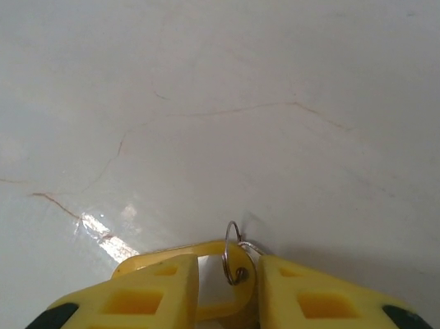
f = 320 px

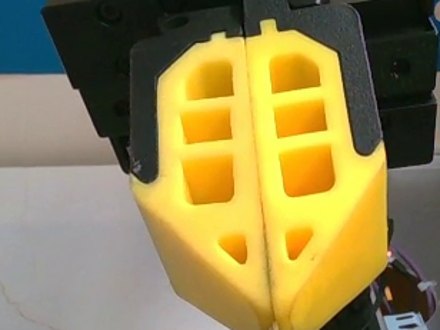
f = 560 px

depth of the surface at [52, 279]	61.5cm
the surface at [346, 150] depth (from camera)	10.5cm
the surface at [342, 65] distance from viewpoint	11.5cm
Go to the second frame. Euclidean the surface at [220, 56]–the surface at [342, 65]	2.6cm
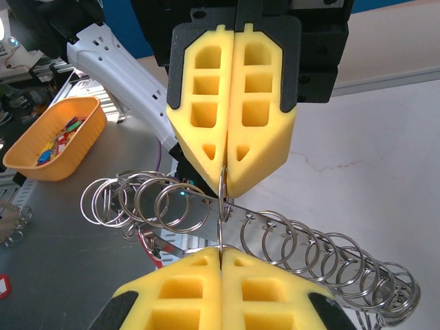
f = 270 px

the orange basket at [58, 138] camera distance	70.8cm
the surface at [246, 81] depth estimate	10.6cm
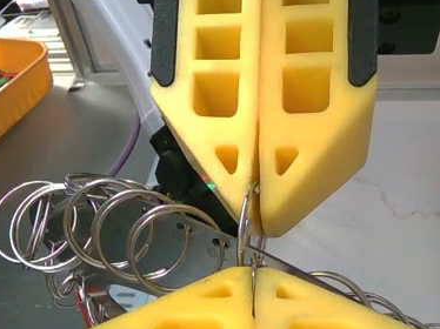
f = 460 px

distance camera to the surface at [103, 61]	75.2cm
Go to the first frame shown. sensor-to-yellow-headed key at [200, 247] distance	10.3cm
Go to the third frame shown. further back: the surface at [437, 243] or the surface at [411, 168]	the surface at [411, 168]
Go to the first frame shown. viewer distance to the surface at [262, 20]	11.4cm
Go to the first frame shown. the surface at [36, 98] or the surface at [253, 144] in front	the surface at [253, 144]
